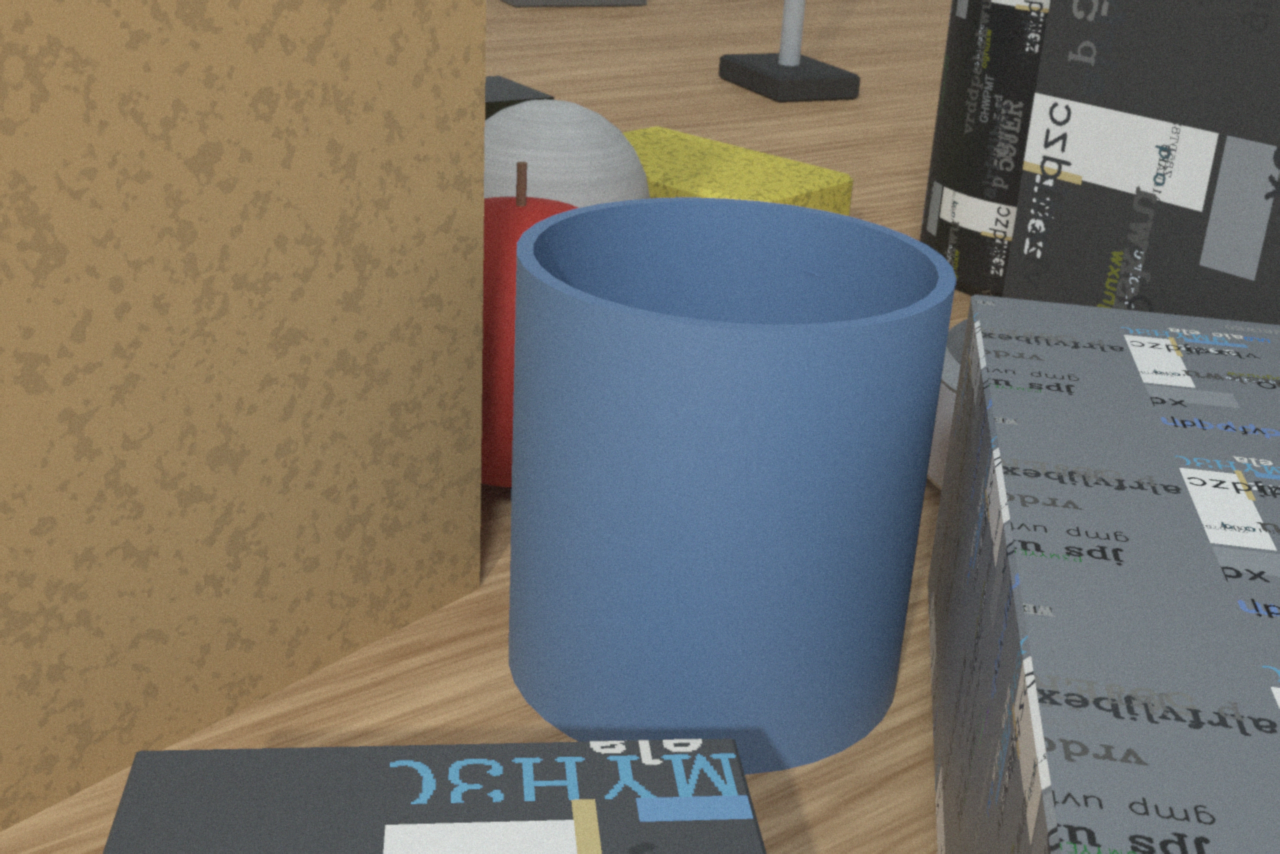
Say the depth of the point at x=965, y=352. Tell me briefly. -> Looks like 30.2 cm.
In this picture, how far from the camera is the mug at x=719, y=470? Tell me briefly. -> 24.0 cm.
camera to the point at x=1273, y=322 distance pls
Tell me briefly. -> Maybe 39.7 cm.
